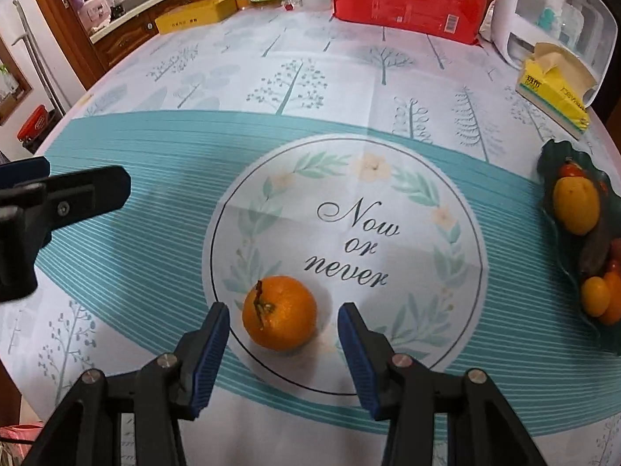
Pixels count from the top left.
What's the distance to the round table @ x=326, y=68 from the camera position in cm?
roughly 27.4 centimetres
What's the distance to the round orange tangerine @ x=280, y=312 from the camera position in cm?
roughly 12.5 centimetres
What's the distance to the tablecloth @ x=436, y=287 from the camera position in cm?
roughly 15.0 centimetres
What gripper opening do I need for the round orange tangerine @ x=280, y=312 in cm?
roughly 3.8 centimetres
